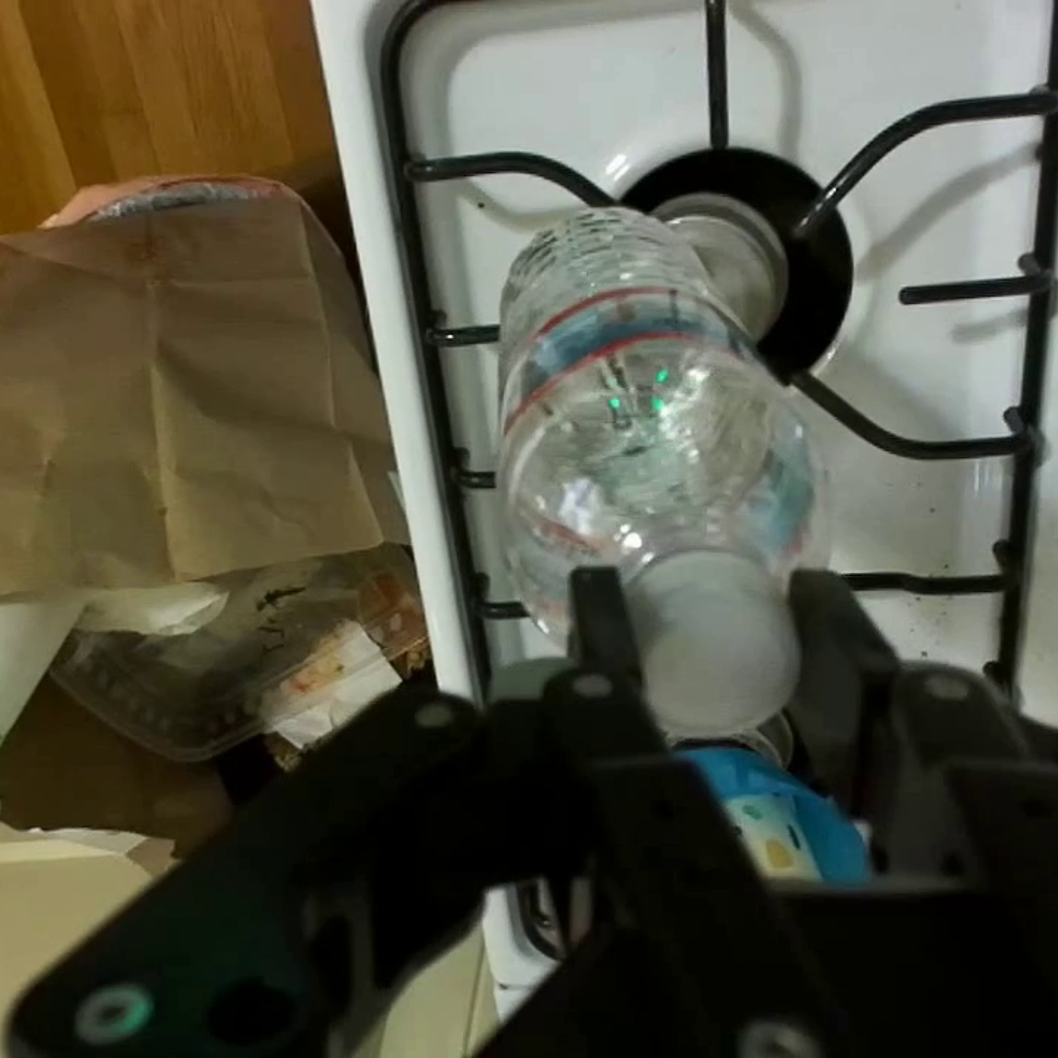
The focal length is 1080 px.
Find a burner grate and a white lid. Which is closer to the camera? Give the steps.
Burner grate: at (1042, 105), depth ~ 35.6 cm
White lid: at (709, 612), depth ~ 15.9 cm
Comparison: 15.9 < 35.6
Closer: white lid
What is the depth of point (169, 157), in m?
1.335
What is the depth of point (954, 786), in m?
0.100
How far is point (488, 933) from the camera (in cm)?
55.5
